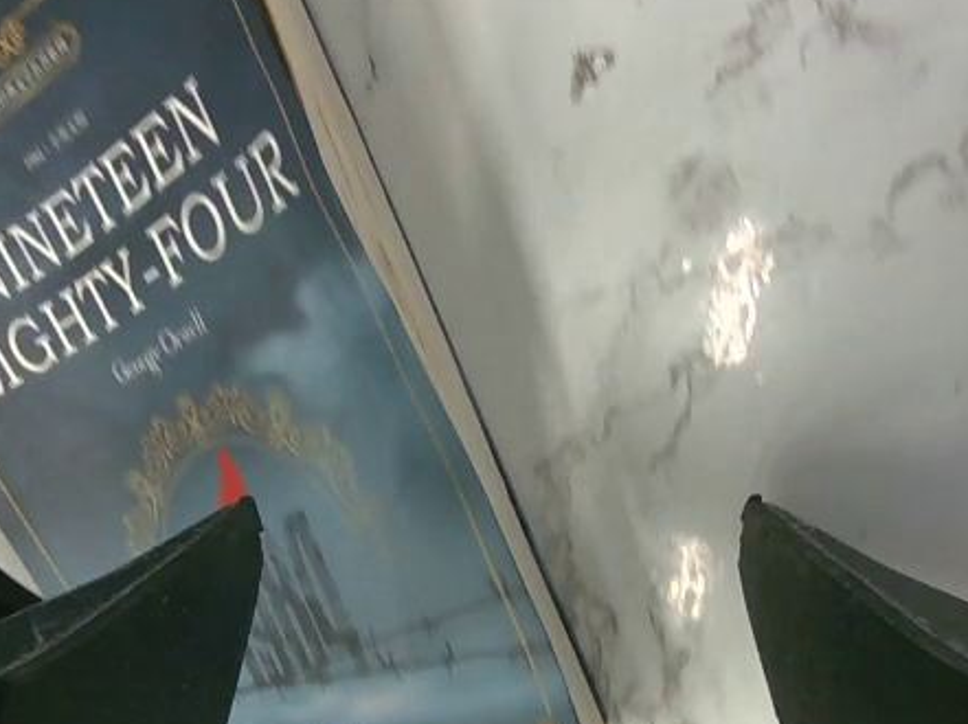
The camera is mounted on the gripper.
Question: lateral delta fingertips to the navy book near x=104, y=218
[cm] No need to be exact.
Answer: Left: 9 cm.

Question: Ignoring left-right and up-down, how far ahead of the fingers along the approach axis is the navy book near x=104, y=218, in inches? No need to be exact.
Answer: 3 in.

